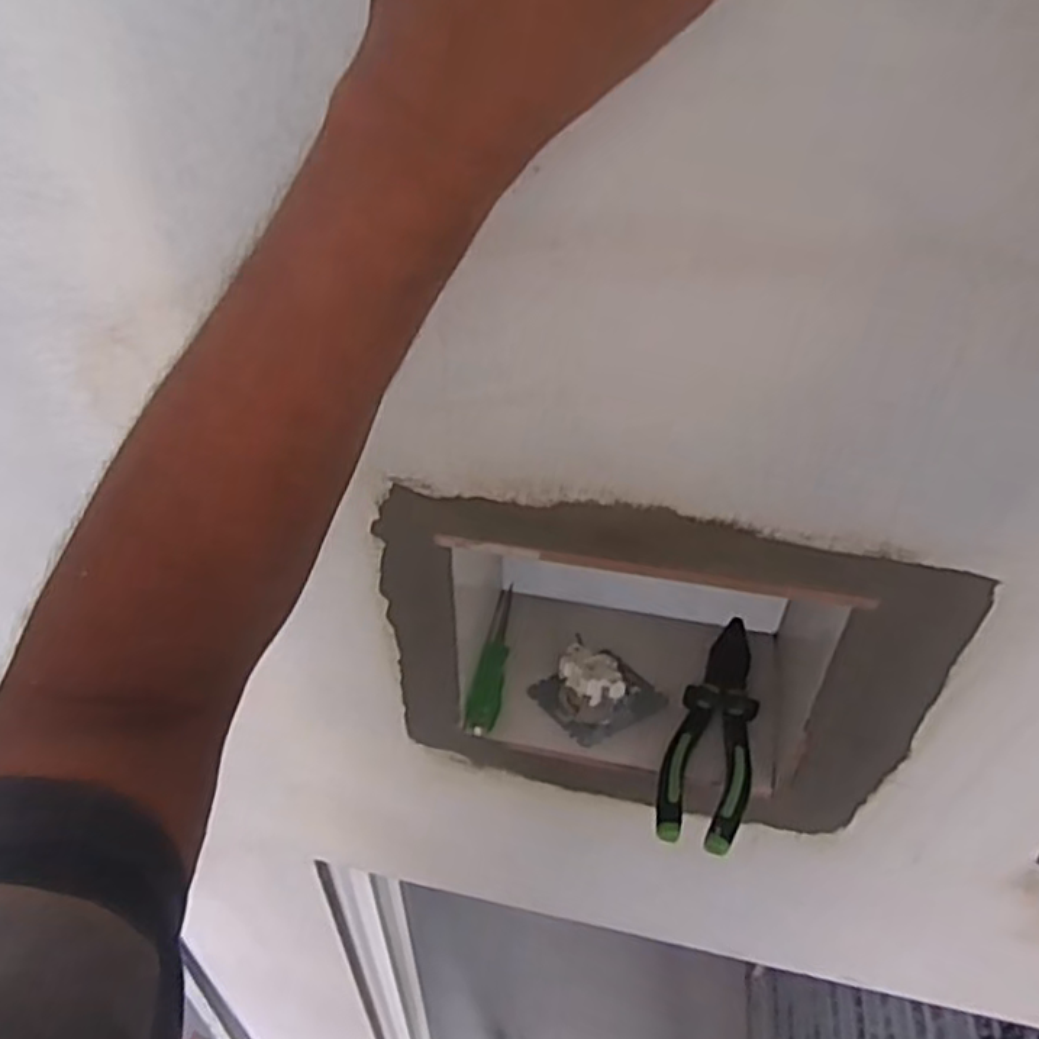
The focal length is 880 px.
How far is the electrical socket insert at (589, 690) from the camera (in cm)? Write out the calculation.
Edges: (576, 637), (657, 713)
True span ≈ 7.4 cm
Span in pixels = √((657 - 576)² + (713 - 637)²) = 111 px
Distance = focal length · true span / span in pixels = 880 · 7.4 / 111 = 58.7 cm
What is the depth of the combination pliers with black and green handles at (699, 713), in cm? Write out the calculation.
Edges: (734, 616), (675, 840)
True span ≈ 14.9 cm
Span in pixels = √((734 - 675)² + (840 - 616)²) = 232 px
Distance = focal length · true span / span in pixels = 880 · 14.9 / 232 = 56.5 cm
